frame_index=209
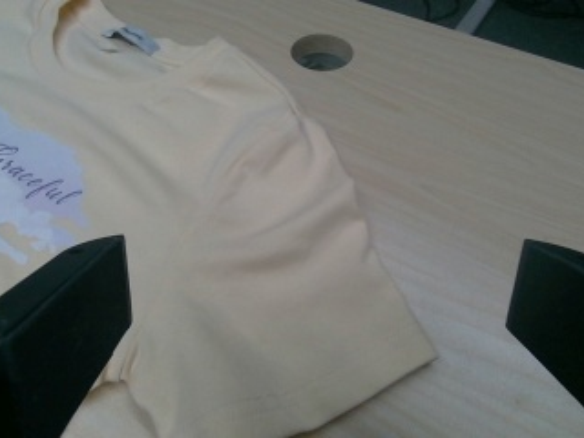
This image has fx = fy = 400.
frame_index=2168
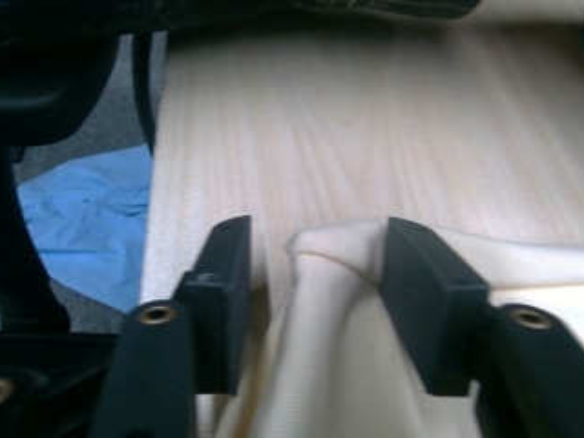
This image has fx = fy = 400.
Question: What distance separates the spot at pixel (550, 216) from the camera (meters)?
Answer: 0.130 m

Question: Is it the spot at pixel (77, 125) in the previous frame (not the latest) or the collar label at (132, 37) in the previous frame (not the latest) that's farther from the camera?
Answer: the collar label at (132, 37) in the previous frame (not the latest)

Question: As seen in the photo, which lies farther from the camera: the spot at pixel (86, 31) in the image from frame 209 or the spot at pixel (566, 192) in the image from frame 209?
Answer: the spot at pixel (86, 31) in the image from frame 209

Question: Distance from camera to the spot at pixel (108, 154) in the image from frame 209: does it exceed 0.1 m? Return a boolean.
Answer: true

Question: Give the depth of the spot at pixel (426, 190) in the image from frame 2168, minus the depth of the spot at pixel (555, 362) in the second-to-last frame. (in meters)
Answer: 0.051 m

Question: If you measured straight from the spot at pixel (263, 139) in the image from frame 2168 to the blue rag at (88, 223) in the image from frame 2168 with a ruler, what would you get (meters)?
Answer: 0.872 m

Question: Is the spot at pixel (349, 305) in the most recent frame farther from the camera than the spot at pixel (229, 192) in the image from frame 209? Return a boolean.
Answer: false

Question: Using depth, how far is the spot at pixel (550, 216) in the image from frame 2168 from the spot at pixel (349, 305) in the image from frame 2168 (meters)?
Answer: 0.083 m

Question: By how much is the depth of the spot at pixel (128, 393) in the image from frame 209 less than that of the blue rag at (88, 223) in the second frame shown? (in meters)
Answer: 0.707 m

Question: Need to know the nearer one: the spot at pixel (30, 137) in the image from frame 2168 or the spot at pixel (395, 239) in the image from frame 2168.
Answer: the spot at pixel (395, 239) in the image from frame 2168

